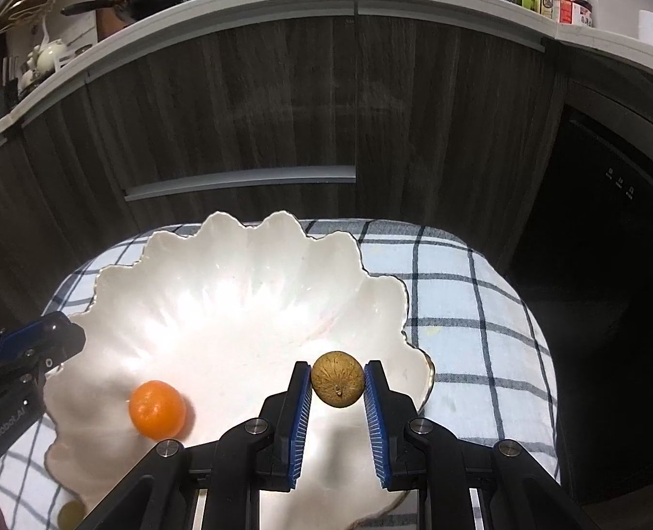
Prompt: How far does the surface at (183, 362) lie from the point of view of this shot?
Response: 22.3 cm.

Prompt: Where along the depth axis is the surface at (188, 90), counting from the camera?
Response: 46.3 cm.

Prompt: Which is further off, the surface at (461, 218) or the surface at (210, 55)?
Response: The surface at (461, 218).

